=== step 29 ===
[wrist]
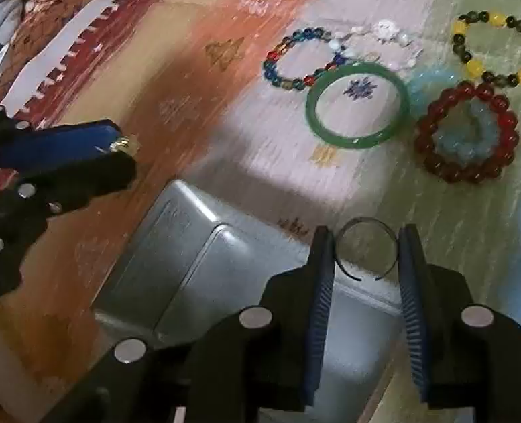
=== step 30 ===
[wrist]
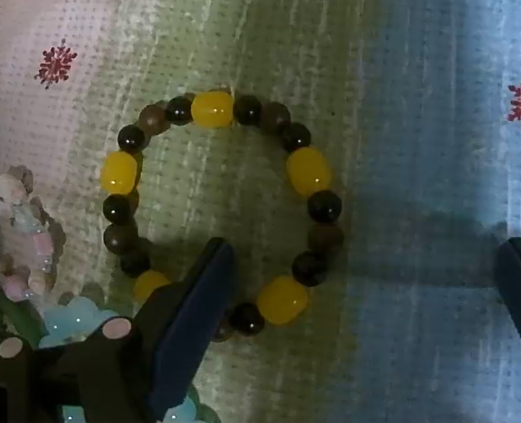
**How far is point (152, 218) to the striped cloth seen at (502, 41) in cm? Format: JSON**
{"estimate_cm": 13.4}

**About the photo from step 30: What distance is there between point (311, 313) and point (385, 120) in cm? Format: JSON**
{"estimate_cm": 6.3}

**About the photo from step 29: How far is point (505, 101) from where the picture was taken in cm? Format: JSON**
{"estimate_cm": 23.8}

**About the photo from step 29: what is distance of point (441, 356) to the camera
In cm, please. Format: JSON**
{"estimate_cm": 6.9}

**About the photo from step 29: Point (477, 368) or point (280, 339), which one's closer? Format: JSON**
{"estimate": "point (477, 368)"}

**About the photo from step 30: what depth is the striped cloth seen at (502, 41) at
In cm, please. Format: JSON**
{"estimate_cm": 11.4}

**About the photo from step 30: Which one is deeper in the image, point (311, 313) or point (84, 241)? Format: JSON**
{"estimate": "point (84, 241)"}

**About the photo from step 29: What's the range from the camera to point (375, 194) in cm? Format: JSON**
{"estimate_cm": 25.6}

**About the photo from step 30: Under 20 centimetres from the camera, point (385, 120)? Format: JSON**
{"estimate": true}

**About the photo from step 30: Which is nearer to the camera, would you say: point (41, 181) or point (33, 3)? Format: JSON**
{"estimate": "point (41, 181)"}

